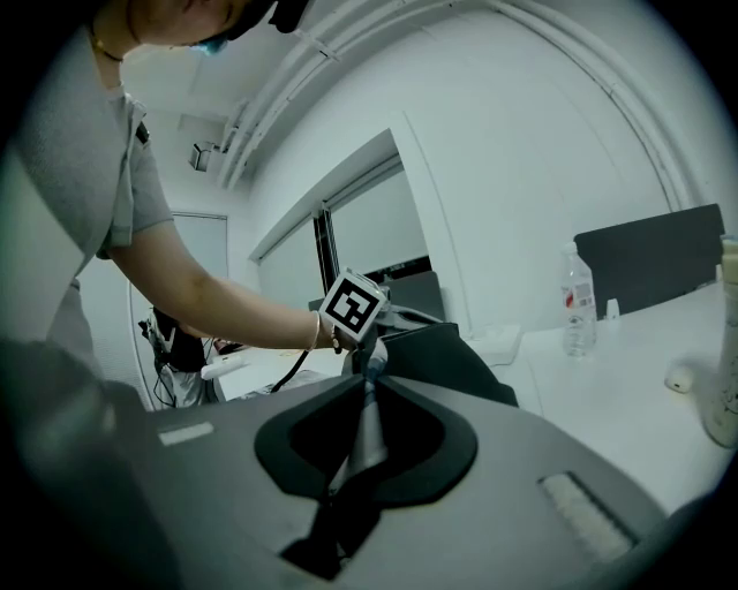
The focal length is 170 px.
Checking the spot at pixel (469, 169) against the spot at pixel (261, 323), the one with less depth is the spot at pixel (261, 323).
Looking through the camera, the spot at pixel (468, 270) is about 577 mm away.
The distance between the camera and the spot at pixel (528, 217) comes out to 442 mm.
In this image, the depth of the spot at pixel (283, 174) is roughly 1319 mm.
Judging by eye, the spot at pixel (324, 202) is 1210 mm from the camera.
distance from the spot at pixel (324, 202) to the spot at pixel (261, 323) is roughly 1233 mm
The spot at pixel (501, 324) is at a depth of 525 mm.
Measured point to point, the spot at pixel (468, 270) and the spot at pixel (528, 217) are 284 mm apart.
